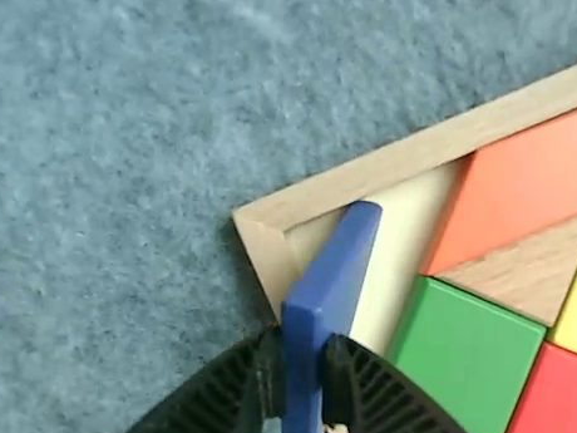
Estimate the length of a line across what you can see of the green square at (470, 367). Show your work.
Real span ≈ 3.5 cm
Edge pixels: (395, 336), (521, 389)
Span in pixels = √((521 − 395)² + (389 − 336)²) = 137 px
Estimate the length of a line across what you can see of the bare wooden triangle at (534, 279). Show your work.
Real span ≈ 2.4 cm
Edge pixels: (518, 241), (553, 324)
Span in pixels = √((553 − 518)² + (324 − 241)²) = 90 px
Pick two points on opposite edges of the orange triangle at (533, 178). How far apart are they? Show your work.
Real span ≈ 2.6 cm
Edge pixels: (516, 135), (553, 226)
Span in pixels = √((553 − 516)² + (226 − 135)²) = 98 px
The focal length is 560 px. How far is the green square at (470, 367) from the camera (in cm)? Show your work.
Depth = focal length × real span / span in pixels = 560 × 3.5 / 137 = 14.3 cm
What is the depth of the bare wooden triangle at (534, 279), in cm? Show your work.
Depth = focal length × real span / span in pixels = 560 × 2.4 / 90 = 14.9 cm
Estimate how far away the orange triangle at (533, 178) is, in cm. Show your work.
Depth = focal length × real span / span in pixels = 560 × 2.6 / 98 = 14.9 cm
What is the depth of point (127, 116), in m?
0.14
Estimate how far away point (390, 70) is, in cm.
15.0
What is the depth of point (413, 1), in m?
0.15
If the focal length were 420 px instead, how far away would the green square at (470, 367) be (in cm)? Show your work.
Depth = focal length × real span / span in pixels = 420 × 3.5 / 137 = 10.7 cm
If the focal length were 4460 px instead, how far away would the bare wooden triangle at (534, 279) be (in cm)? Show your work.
Depth = focal length × real span / span in pixels = 4460 × 2.4 / 90 = 118.9 cm
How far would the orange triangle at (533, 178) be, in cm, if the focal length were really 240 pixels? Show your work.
Depth = focal length × real span / span in pixels = 240 × 2.6 / 98 = 6.4 cm
